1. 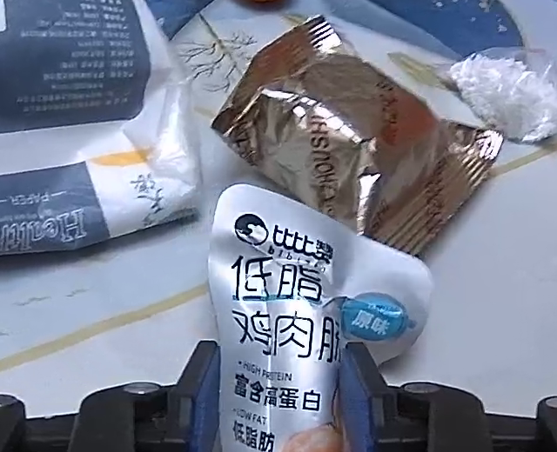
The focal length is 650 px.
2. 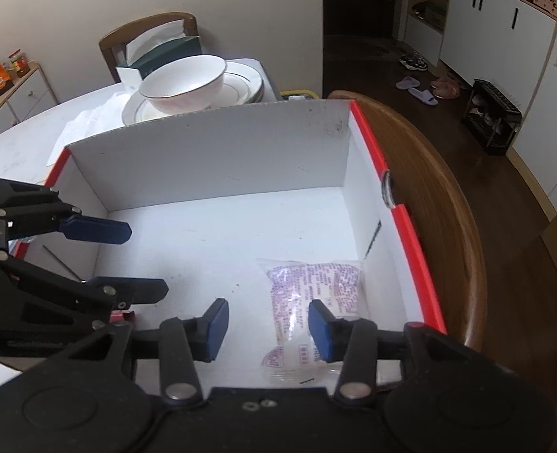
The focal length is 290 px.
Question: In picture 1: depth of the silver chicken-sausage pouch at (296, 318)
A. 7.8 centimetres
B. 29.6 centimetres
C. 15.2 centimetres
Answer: C. 15.2 centimetres

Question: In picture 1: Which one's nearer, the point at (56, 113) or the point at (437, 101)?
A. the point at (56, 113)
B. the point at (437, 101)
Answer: A. the point at (56, 113)

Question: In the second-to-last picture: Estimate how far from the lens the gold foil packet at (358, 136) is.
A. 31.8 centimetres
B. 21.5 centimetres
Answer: B. 21.5 centimetres

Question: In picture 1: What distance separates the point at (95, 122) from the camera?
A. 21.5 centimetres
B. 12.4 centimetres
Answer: A. 21.5 centimetres

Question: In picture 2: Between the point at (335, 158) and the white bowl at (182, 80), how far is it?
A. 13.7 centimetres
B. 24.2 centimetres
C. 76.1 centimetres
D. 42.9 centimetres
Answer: B. 24.2 centimetres

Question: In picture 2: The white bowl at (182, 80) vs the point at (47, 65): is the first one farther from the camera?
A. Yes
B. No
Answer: B. No

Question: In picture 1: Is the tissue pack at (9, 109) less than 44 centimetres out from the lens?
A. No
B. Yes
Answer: B. Yes

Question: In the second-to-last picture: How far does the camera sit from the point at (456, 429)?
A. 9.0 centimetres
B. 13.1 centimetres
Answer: A. 9.0 centimetres

